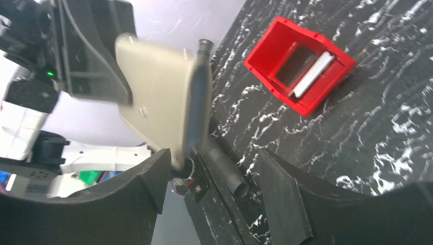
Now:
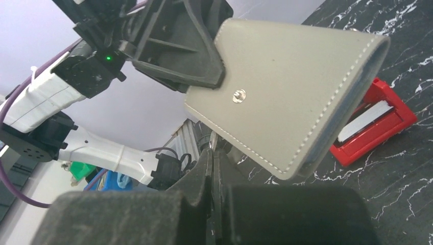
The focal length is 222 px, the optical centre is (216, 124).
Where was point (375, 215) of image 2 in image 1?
[334, 152]
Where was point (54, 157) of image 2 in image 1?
[58, 173]
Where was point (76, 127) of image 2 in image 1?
[68, 142]
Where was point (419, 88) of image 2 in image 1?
[358, 31]
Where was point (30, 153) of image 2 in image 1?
[37, 175]
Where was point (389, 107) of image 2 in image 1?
[330, 57]
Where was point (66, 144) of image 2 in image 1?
[64, 159]
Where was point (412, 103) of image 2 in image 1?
[354, 46]
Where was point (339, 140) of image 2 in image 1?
[296, 95]
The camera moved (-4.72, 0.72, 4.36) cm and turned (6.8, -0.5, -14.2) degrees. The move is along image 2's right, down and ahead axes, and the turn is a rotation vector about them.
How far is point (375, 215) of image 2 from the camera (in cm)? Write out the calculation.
Match in image 1: (334, 152)
Lens distortion: small
With the camera's turn undone = (334, 152) rotated by (-6.8, 0.5, 14.2) degrees = (326, 209)
Parallax in x = 326 - 375 = -49 px
Pixels from centre = 326 - 216 = 110 px
Depth = (focal length * move right - pixels from centre * move ahead) / parallax = (222 * (-4.72) - 110 * 4.36) / (-49) = (-1047.84 - 479.6) / (-49) = -1527.44 / (-49) = 31.2 cm
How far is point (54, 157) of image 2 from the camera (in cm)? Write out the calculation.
Match in image 1: (58, 173)
Lens distortion: small
With the camera's turn undone = (58, 173) rotated by (-6.8, 0.5, 14.2) degrees = (47, 159)
Parallax in x = 47 - 54 = -7 px, too small to triangulate
Depth ≈ 43.2 cm
